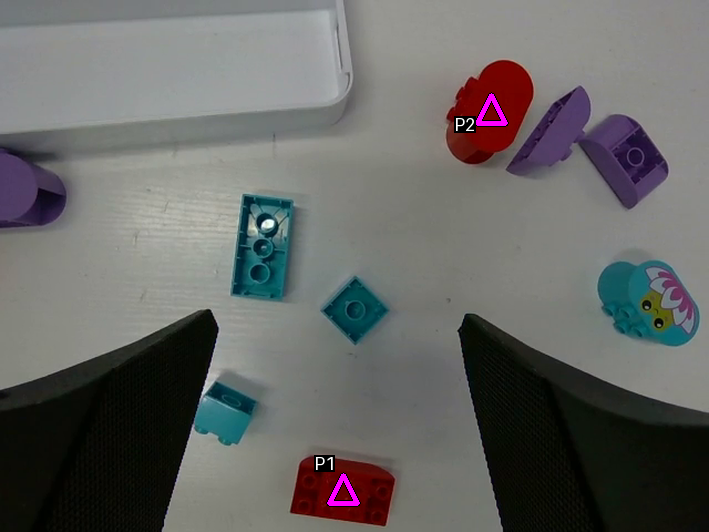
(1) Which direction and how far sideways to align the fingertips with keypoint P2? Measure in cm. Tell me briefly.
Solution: For keypoint P2: 9.1 cm right.
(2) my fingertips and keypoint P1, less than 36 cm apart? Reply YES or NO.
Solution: YES.
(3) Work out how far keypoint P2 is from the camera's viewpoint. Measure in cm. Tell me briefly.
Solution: It's roughly 27.3 cm from the lens.
